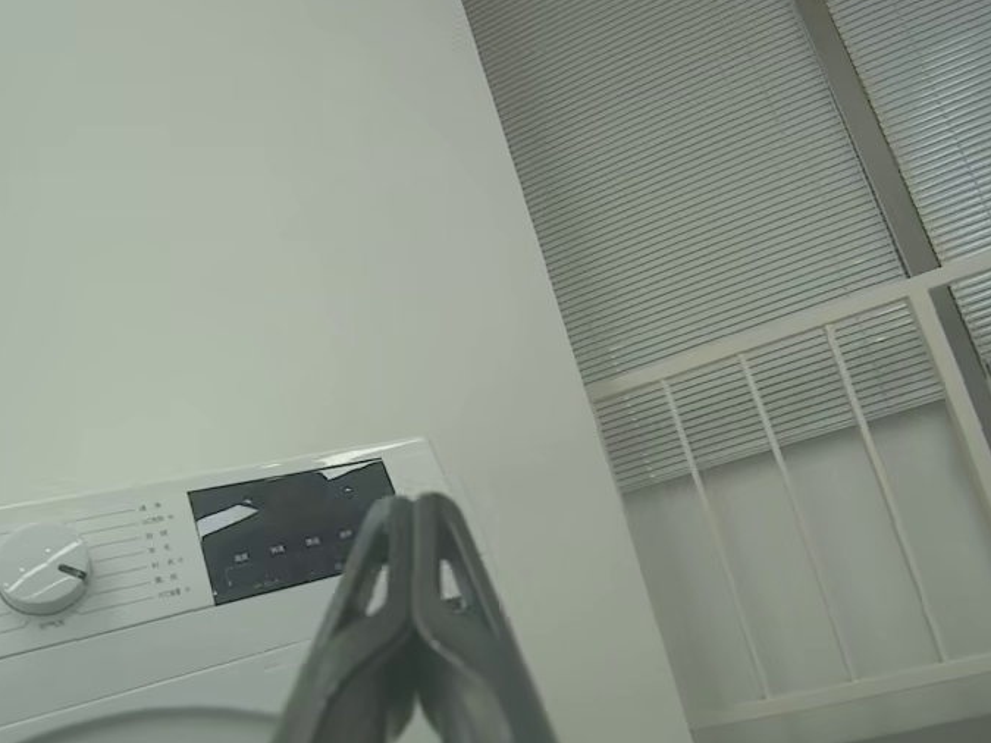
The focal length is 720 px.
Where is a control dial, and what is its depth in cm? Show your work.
Location: (44, 566)
Endpoints: (42, 524), (42, 614)
Apparent size = 614 - 524 = 90 px
Actual size ≈ 5.7 cm
Depth = focal length * actual size / apparent size = 720 * 5.7 / 90 = 45.6 cm
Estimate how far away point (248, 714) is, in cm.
47.7
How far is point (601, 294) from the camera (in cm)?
214.2
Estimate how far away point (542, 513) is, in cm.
129.8
